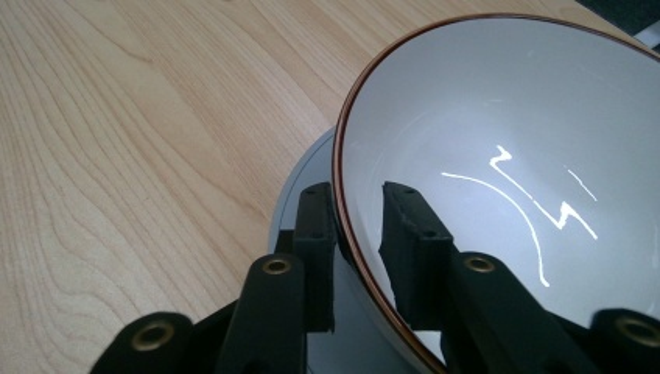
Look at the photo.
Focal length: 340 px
The distance between the lens and the grey plate at [302, 178] is 15.4 cm.
The surface at [284, 226] appears at a camera distance of 14.4 cm.
Judging by eye, the surface at [491, 281] is 6.1 cm from the camera.
distance from the surface at [435, 179] to the surface at [332, 49] is roughly 10.3 cm
